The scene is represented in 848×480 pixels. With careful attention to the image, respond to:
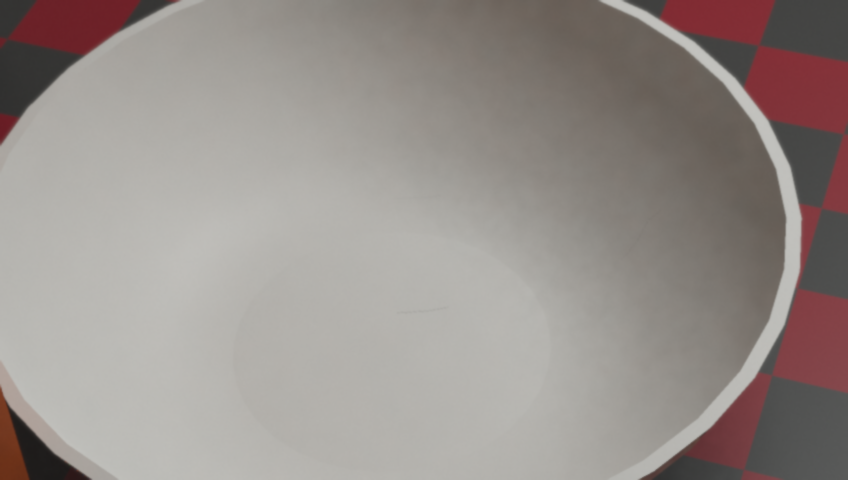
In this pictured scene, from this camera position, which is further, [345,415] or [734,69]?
[734,69]

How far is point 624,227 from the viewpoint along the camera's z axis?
443 mm

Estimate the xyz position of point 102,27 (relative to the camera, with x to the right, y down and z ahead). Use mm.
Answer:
(-87, -57, 523)

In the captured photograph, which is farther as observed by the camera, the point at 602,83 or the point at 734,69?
the point at 734,69

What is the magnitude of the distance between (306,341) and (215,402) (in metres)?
0.03

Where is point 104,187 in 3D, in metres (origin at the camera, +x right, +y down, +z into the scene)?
(-0.073, -0.012, 0.441)

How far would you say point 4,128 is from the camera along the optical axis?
1.626ft

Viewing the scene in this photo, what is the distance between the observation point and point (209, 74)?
1.505ft

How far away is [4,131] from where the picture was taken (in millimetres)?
495

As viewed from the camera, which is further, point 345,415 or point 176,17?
point 176,17

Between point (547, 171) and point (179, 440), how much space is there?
11.1cm

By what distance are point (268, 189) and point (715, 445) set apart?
0.405 feet

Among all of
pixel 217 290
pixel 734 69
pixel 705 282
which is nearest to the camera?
pixel 705 282

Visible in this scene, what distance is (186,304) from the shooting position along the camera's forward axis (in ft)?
1.45

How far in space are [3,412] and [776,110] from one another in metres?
0.23

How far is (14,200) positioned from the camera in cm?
41.8

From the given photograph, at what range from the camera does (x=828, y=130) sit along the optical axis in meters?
0.48

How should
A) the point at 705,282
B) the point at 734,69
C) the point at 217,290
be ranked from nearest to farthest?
the point at 705,282
the point at 217,290
the point at 734,69

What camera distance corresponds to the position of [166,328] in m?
0.43

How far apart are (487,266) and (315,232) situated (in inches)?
1.66

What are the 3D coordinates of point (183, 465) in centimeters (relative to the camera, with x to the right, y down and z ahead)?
(-5.0, 4.7, 40.2)

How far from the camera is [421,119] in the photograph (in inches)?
18.41

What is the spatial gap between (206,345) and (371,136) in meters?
0.07
